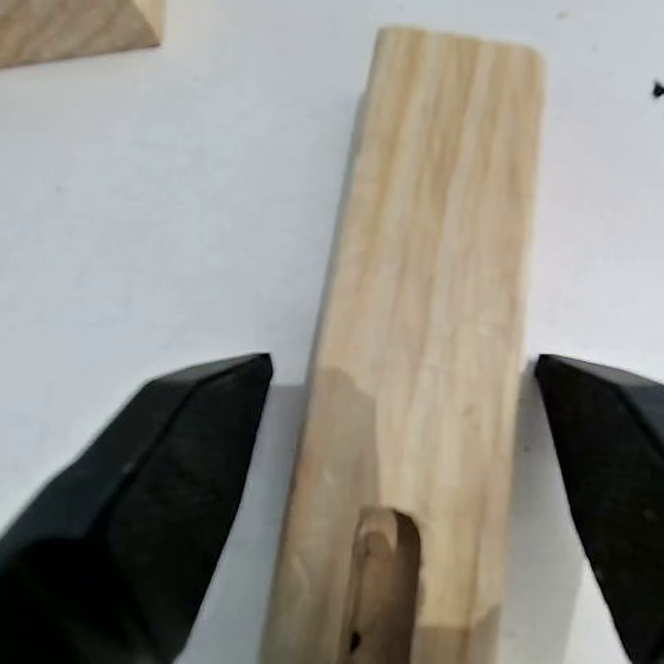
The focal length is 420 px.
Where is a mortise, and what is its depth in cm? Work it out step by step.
Pixel: (385, 566)
Opposite edges: (349, 583), (417, 593)
Span in pixels = sqrt((417 - 349)**2 + (593 - 583)**2) = 69 px
Actual span ~ 1.1 cm
Distance from the camera = focal length * actual span / span in pixels = 420 * 1.1 / 69 = 6.7 cm
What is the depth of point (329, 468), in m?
0.072
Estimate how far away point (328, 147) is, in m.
0.108
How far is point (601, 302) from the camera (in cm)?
9.8
